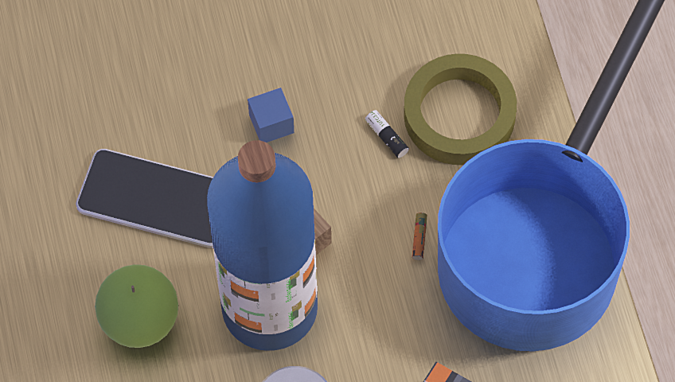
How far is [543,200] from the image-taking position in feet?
7.543

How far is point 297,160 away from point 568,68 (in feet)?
3.003

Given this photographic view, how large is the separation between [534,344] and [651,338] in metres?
0.810

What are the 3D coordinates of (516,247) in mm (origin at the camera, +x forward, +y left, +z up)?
(2279, -165, -52)

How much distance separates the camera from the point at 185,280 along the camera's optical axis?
227.3 centimetres

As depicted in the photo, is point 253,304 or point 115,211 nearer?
point 253,304

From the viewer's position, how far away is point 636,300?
3029mm

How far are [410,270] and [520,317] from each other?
0.495ft

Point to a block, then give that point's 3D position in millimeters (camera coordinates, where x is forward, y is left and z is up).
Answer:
(271, 115), at (2307, 62, 70)

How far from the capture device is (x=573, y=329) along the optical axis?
2212 mm

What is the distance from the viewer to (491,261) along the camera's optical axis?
2.274 metres

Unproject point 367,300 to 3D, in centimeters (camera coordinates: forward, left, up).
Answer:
(226.3, -2.7, -10.0)

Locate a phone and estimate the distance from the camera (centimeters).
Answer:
[147,196], 230.0 centimeters

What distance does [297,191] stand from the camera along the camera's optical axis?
79.84 inches

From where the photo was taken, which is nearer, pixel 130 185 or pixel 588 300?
pixel 588 300

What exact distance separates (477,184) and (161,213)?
11.54 inches

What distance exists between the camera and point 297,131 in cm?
233.7

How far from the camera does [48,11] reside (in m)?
2.394
